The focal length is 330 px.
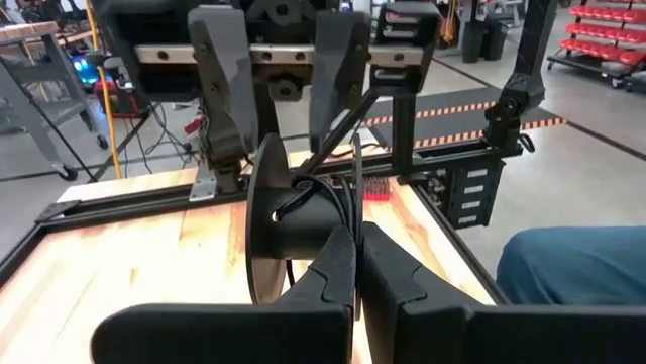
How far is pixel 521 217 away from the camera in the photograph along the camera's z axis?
1.643 m

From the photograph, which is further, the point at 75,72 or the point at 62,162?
the point at 75,72

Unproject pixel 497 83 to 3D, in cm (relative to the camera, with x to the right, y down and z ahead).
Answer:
(176.7, -104.6, 334.4)

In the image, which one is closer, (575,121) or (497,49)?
(575,121)

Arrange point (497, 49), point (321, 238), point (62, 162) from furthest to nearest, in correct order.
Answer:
point (497, 49) → point (62, 162) → point (321, 238)

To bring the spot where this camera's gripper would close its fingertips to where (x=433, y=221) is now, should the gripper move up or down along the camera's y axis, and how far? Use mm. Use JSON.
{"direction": "down", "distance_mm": 45}

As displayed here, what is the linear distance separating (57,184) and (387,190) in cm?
262.1

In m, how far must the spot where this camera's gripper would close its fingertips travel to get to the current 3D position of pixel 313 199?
0.027

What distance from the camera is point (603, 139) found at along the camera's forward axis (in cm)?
225.0

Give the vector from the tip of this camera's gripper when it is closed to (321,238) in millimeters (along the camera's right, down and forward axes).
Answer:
(-12, 1, 13)

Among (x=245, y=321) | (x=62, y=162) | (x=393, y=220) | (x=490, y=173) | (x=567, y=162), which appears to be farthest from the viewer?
(x=62, y=162)

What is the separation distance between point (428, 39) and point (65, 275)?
2.070ft

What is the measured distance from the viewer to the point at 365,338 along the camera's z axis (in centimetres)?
39.9

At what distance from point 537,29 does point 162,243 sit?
0.786m

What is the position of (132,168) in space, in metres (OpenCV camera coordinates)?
(-1.476, -0.129, 2.487)

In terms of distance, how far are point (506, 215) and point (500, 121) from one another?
3.763 feet

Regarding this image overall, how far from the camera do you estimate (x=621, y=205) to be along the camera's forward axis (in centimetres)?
166.4

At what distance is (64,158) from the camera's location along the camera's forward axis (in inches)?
97.16

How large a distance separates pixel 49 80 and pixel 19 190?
3.072 ft

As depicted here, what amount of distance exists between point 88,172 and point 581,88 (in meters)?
4.342

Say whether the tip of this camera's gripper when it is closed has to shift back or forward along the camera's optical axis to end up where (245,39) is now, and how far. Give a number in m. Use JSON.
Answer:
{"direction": "forward", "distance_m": 0.056}

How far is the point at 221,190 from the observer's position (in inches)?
26.21

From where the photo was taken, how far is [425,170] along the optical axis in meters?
0.699

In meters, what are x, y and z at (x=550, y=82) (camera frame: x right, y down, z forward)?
(2.296, -1.047, 3.302)

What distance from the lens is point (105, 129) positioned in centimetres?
294.4

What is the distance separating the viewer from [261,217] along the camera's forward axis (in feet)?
0.409

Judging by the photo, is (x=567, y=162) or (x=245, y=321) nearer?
(x=245, y=321)
